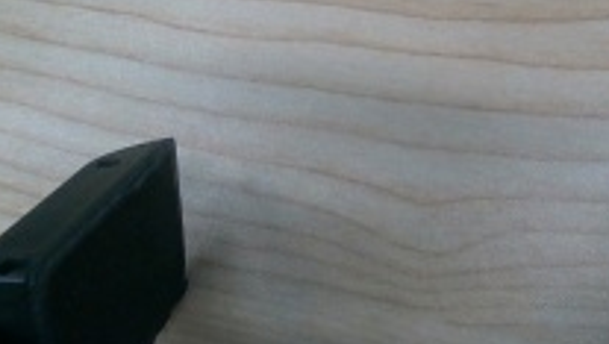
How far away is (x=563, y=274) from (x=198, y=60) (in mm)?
76

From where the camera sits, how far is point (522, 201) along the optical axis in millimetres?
104

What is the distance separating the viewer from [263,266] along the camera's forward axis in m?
0.104

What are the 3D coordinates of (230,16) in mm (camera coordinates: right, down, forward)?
(-14, -31, 127)

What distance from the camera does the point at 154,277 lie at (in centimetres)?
8.4

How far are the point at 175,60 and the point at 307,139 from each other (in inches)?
1.22

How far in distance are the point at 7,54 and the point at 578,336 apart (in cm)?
11.4

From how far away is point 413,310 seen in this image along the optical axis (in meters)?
0.099

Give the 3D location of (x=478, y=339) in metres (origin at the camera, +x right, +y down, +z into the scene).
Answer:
(0.026, 0.025, 0.095)

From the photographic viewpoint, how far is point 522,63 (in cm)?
11.6

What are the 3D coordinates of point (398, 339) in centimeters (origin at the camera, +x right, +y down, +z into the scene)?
(1.4, 2.5, 9.7)

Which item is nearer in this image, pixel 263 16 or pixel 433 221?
pixel 433 221

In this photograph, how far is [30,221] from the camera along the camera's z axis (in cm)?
7.1

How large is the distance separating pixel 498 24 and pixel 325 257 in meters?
0.057

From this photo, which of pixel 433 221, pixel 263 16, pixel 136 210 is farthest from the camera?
pixel 263 16

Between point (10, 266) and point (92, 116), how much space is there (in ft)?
0.197

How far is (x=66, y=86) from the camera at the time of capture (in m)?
0.124

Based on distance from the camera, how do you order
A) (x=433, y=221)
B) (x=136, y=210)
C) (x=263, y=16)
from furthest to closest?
1. (x=263, y=16)
2. (x=433, y=221)
3. (x=136, y=210)

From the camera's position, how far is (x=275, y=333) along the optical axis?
10.0 centimetres

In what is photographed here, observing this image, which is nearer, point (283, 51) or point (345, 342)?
point (345, 342)

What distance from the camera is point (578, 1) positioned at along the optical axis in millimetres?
120

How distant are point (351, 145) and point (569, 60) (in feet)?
0.146

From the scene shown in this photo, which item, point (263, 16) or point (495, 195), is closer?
point (495, 195)
